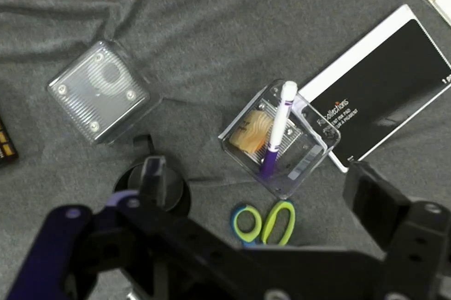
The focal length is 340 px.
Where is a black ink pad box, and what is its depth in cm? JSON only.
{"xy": [383, 93], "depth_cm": 44.5}
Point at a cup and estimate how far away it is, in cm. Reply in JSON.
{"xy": [183, 201], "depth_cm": 41.6}
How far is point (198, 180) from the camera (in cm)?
45.5
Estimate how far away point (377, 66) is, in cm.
44.2
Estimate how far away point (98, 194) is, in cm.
45.2
